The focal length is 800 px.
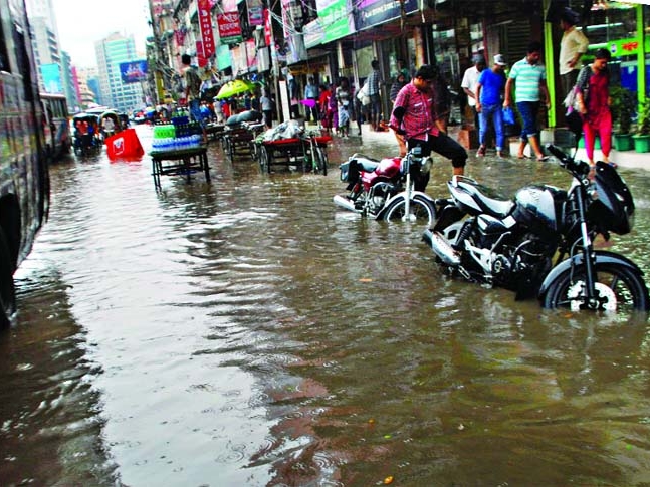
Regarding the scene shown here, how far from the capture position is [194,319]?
20.2ft

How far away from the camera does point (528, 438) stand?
3720mm

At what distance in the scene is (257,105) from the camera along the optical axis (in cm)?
5000

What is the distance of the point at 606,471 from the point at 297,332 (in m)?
2.64

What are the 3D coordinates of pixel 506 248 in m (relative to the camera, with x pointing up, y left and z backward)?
(-0.04, -1.38, -6.14)

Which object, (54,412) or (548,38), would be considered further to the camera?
(548,38)

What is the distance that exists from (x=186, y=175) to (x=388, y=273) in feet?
40.0

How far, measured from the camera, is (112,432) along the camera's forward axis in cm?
409

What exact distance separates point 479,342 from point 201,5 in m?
48.7

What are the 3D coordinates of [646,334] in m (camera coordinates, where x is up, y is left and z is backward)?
(-0.56, -1.97, -5.01)

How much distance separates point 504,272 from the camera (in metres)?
6.11

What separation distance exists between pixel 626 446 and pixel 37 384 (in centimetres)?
343

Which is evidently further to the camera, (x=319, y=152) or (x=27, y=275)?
(x=319, y=152)

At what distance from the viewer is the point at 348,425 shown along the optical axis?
400cm

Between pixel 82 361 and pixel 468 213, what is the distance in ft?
10.7

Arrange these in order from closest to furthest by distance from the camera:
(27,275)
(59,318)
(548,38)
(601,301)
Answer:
(601,301), (59,318), (27,275), (548,38)

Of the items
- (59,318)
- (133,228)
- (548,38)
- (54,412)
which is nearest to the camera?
(54,412)

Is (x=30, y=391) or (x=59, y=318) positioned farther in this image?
(x=59, y=318)

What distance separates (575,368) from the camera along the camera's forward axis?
15.0 ft

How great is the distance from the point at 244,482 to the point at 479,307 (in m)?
2.93

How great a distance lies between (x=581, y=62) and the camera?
540 inches

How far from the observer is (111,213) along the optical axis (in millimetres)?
13320

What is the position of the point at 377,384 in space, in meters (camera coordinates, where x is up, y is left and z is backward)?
(-0.80, -0.29, -4.52)
